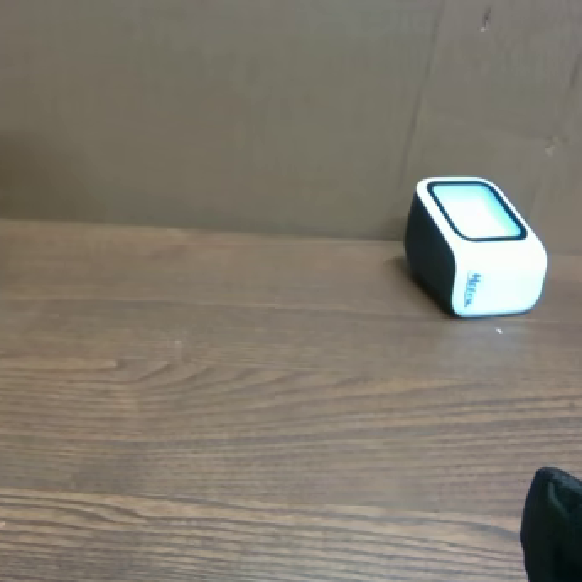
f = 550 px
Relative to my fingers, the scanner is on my right.
